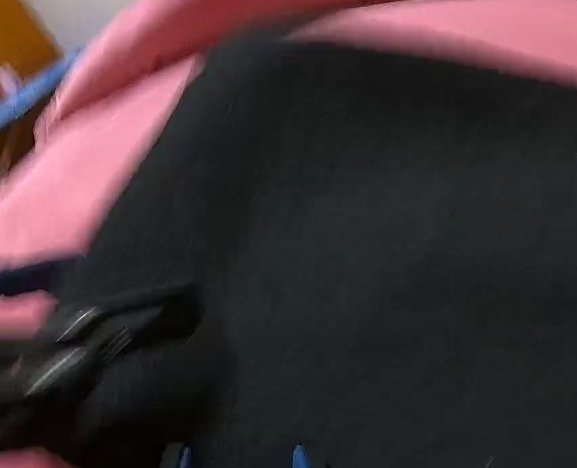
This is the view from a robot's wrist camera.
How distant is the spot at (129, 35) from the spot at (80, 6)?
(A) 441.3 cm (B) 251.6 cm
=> (B) 251.6 cm
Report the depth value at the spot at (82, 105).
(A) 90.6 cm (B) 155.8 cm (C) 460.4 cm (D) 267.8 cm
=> (A) 90.6 cm
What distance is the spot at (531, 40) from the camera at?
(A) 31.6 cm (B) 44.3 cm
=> (B) 44.3 cm
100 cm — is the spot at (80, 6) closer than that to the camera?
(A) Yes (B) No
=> (B) No
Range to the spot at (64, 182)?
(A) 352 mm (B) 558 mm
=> (B) 558 mm
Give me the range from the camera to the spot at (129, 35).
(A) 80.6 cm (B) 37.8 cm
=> (A) 80.6 cm
